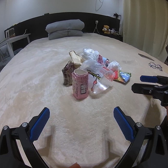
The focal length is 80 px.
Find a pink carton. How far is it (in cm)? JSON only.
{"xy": [80, 86], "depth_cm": 16.3}
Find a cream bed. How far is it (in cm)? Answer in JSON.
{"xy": [29, 90], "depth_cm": 19.8}
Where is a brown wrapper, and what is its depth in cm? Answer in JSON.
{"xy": [67, 74], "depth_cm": 20.7}
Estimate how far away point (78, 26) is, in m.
1.11
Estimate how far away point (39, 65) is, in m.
0.32
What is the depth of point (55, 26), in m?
1.01
